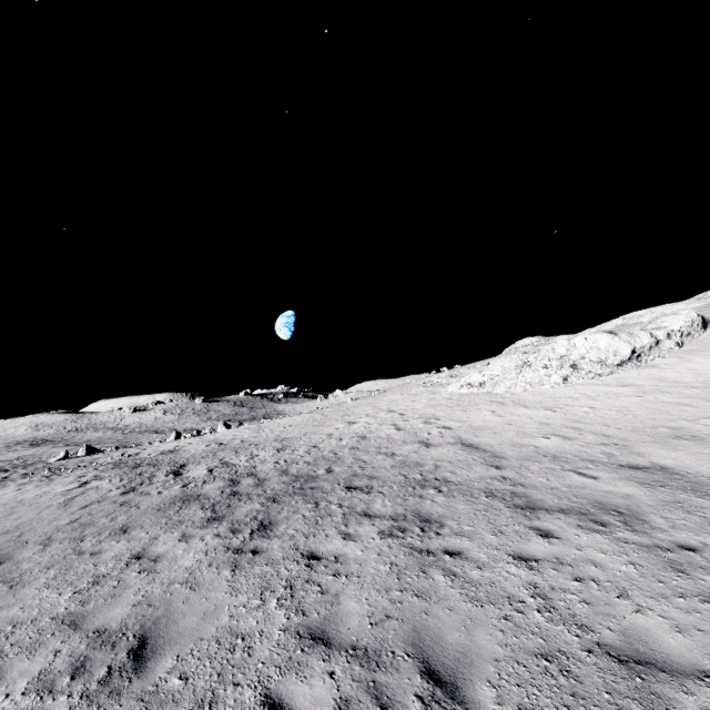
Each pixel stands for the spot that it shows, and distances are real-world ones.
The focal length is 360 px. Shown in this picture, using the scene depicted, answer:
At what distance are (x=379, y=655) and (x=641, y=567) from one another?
4.68 metres

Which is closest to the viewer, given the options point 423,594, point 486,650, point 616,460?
point 486,650

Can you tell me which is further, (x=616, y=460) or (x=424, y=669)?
(x=616, y=460)

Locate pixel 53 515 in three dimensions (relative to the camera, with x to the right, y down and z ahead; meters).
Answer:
(-10.18, 5.42, 12.00)

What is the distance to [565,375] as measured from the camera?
2041 cm

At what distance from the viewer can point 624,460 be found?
10500 mm

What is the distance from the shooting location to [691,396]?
14609 millimetres

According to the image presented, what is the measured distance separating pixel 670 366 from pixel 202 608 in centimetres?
2281

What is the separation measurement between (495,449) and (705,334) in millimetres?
17449

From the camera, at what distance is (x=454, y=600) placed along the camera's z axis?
5.65m

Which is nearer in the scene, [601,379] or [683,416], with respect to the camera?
[683,416]

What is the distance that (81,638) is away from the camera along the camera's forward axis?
213 inches

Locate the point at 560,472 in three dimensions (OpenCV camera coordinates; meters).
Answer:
(6.01, 3.42, 10.36)

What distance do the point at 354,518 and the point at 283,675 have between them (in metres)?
4.58

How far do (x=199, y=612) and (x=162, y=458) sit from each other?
20414 millimetres

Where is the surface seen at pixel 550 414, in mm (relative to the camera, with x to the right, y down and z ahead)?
(9109, 2761, 16516)

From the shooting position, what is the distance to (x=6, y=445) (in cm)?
7631

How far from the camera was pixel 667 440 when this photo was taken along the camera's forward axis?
1133 centimetres

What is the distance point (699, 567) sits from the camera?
580 centimetres

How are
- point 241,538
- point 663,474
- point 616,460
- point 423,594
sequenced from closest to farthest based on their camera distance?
point 423,594 < point 241,538 < point 663,474 < point 616,460

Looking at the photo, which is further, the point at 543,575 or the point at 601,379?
the point at 601,379

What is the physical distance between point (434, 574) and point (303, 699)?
3.03m

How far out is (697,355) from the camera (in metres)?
18.5
